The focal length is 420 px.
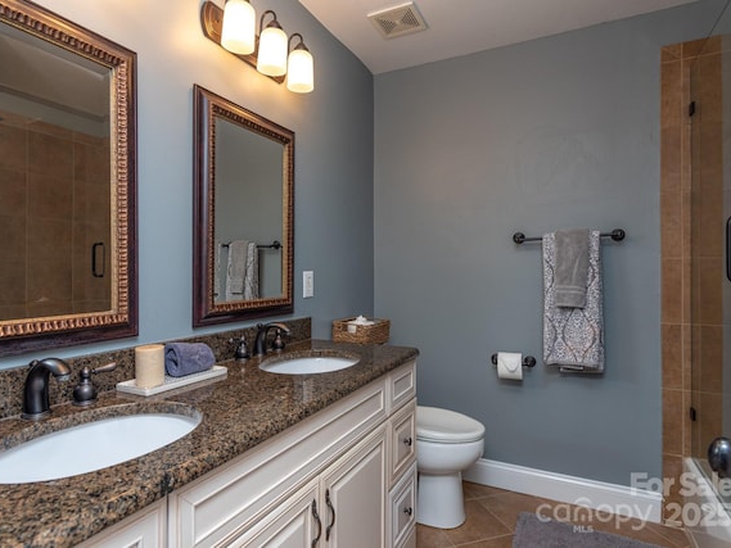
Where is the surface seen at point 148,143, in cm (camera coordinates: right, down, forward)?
(-65, -39, 124)

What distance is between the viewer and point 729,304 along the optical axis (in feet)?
5.15

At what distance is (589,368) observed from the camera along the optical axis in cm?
218

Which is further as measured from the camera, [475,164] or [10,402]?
[475,164]

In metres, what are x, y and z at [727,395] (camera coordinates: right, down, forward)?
(1.30, 0.44, 1.55)

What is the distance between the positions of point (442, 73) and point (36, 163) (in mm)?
2232

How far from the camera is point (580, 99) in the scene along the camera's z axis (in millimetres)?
2265

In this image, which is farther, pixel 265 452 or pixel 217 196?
pixel 217 196

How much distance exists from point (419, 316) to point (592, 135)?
4.48 ft

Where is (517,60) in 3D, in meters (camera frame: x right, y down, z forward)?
(0.85, -1.20, 2.40)

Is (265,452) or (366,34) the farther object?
(366,34)

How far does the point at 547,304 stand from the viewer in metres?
2.25

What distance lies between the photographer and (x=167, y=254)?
4.31ft

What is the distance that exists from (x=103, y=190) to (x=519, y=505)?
239 centimetres

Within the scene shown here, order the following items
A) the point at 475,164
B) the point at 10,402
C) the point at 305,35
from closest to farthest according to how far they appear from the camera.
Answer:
the point at 10,402, the point at 305,35, the point at 475,164

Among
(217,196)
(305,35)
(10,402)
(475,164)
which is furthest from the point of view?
(475,164)

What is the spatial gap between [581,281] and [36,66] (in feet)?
7.43

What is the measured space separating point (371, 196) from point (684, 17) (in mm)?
1789

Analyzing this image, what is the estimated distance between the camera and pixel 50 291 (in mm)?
1008

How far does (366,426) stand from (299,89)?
139 centimetres

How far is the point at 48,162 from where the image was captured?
39.8 inches

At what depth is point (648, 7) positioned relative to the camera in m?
2.08

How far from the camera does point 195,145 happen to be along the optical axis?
55.1 inches
